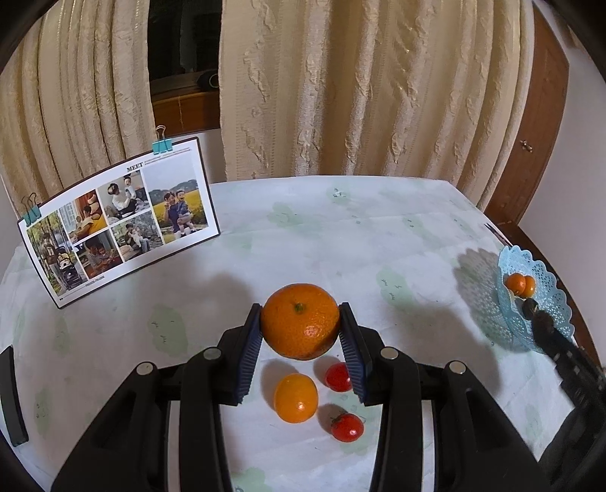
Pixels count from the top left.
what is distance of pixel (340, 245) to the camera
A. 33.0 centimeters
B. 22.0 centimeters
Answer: A. 33.0 centimeters
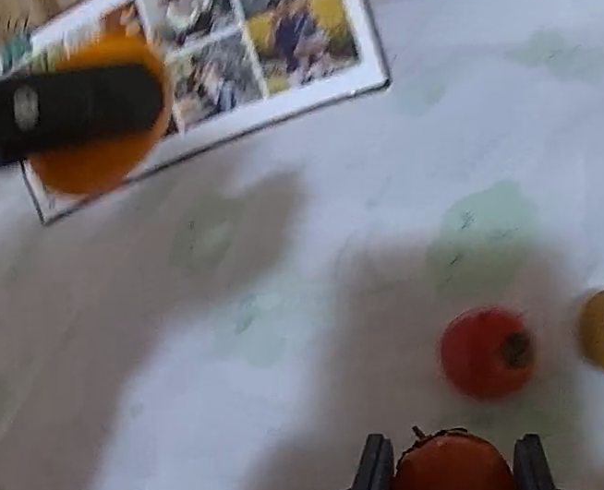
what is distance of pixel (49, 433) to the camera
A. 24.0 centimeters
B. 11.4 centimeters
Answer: A. 24.0 centimeters
